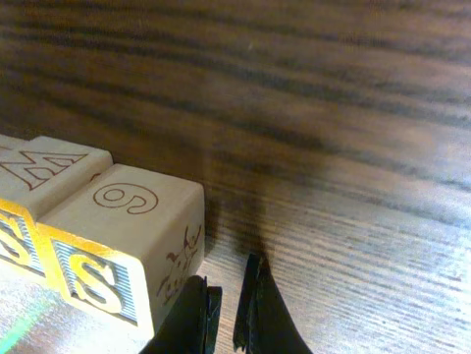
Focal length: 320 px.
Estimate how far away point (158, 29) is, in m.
0.071
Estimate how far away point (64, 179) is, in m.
0.083
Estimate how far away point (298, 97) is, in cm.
6.6
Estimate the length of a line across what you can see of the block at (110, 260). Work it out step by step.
Physical span ≈ 4.1 cm
Edge pixels: (88, 311), (150, 171)
Apparent span = sqrt((150 - 88)^2 + (311 - 171)^2) = 153 px
